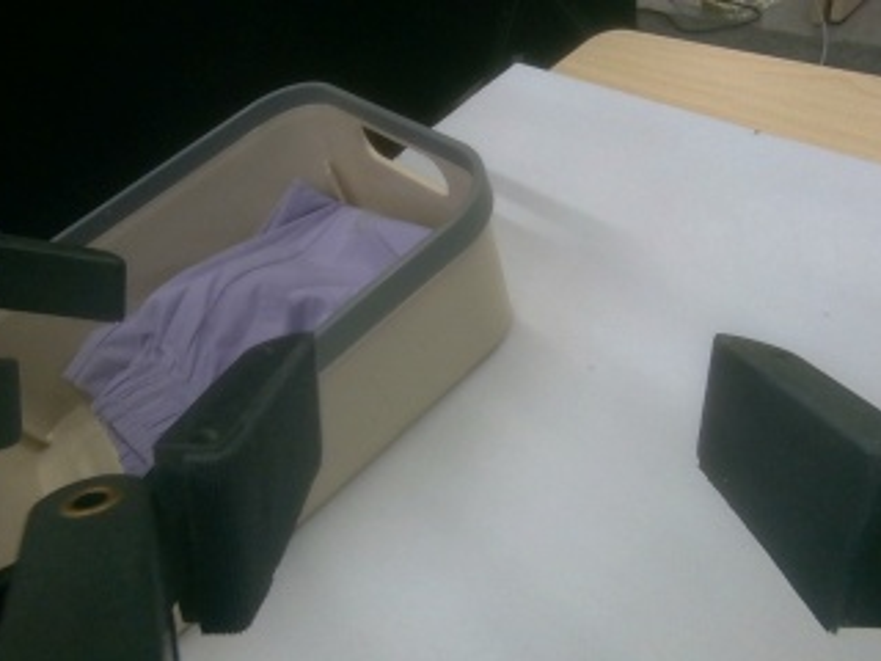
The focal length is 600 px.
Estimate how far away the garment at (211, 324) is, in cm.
33.8
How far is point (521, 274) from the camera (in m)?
0.323
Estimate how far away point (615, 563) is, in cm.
22.0
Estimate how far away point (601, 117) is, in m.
0.390
